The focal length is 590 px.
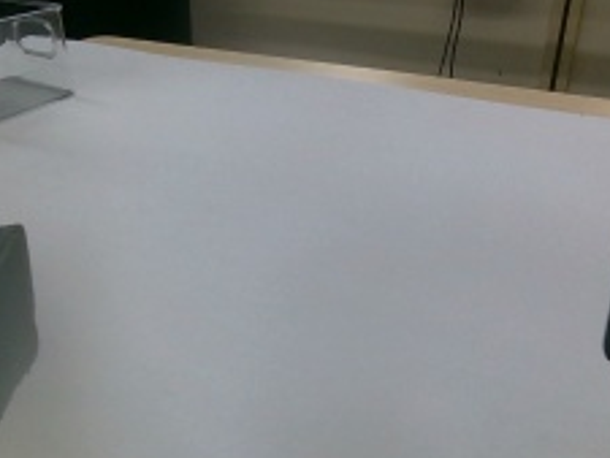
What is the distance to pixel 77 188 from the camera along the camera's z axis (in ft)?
1.107

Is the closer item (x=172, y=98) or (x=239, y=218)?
(x=239, y=218)

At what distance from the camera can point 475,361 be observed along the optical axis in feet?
0.704

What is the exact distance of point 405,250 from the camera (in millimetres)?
275

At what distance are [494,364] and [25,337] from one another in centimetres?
17.0

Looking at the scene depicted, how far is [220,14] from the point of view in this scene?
5.780 feet

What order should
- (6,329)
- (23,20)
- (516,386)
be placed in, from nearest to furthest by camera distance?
(6,329)
(516,386)
(23,20)

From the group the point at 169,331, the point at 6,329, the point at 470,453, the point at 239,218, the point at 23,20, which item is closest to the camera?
the point at 6,329

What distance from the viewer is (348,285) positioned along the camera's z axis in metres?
0.253

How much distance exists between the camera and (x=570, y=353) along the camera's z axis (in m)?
0.217

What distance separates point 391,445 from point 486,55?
148.5cm

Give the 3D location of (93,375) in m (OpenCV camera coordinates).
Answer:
(-0.077, 0.053, 0.212)

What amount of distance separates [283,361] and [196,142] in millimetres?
212

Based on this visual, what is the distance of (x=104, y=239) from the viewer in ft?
0.948

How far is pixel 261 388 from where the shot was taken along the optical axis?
205 mm

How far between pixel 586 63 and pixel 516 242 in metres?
1.374

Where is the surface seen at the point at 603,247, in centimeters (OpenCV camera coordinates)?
(13.2, 0.8, 27.1)

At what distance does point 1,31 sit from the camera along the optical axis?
1.321ft

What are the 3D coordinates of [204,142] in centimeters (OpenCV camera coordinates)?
(-6.8, -5.8, 38.8)

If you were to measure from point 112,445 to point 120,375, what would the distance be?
31 mm

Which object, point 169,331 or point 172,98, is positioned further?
point 172,98

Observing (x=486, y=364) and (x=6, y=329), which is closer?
(x=6, y=329)

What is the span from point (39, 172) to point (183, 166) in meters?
0.092
